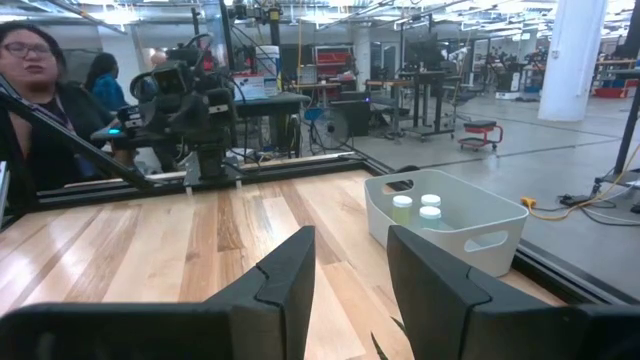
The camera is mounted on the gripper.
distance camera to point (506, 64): 458.6 centimetres
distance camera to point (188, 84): 54.3 centimetres
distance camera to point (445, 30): 431.7 centimetres
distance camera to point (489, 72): 465.8 centimetres
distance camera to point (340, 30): 406.0 centimetres
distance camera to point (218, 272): 42.6 centimetres
